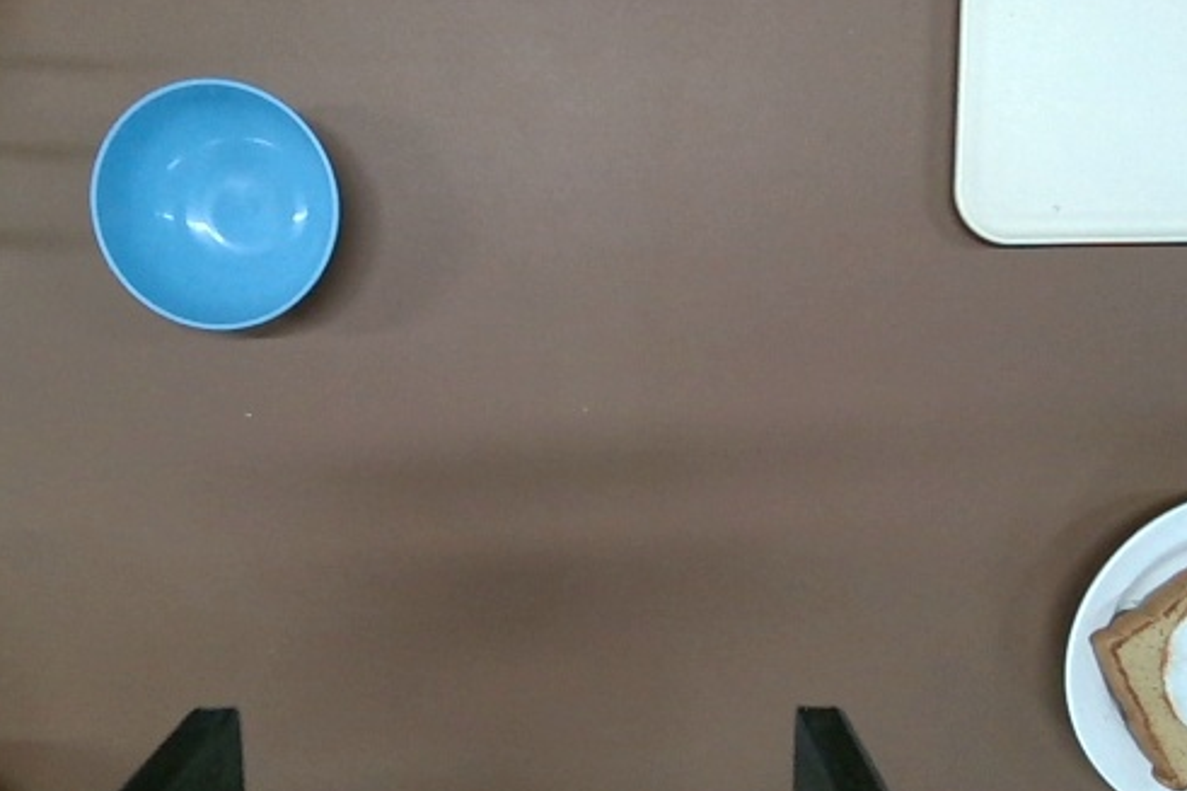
Please say whether the bread appears left or right of the blue bowl at pixel <216, 211> in the photo.
Right

Judging by the image, which way, down or up, should the blue bowl at pixel <216, 211> go to reach the bread?
Down

With an aperture of 18 cm, is the gripper too narrow for the blue bowl at pixel <216, 211>?
No

